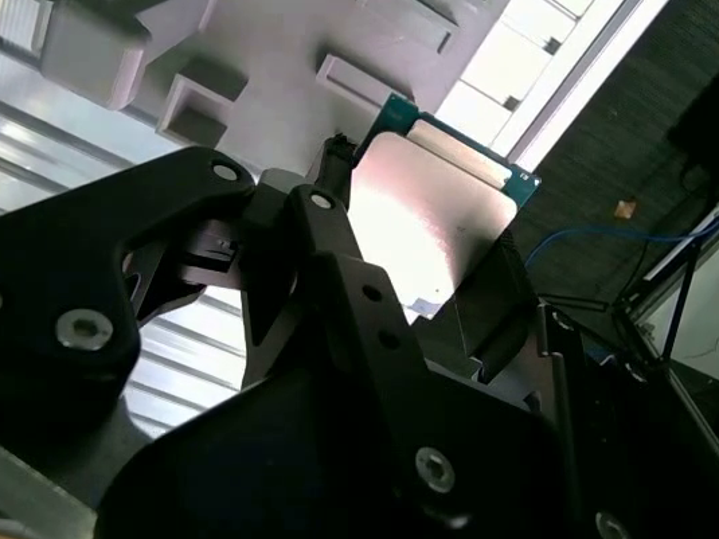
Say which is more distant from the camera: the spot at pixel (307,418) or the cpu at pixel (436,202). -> the cpu at pixel (436,202)
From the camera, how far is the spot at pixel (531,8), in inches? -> 11.5 in
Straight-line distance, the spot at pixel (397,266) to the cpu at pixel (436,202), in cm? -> 2.1 cm
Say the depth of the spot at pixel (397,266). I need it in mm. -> 153 mm
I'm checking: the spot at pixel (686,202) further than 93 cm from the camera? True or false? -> true
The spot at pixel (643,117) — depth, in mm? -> 1152 mm
